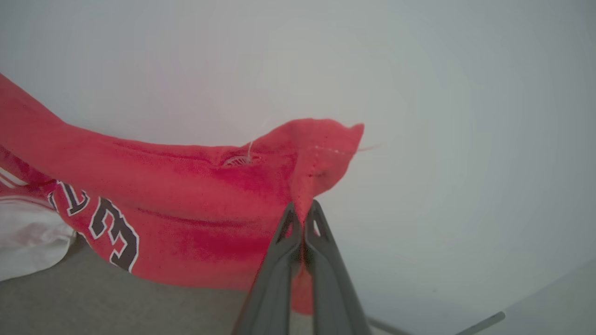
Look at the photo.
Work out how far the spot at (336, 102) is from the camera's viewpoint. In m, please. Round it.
0.30 meters
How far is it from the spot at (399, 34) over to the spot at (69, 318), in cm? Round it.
44 centimeters
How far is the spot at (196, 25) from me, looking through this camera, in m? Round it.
0.30 meters
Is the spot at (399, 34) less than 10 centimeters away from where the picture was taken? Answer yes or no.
No
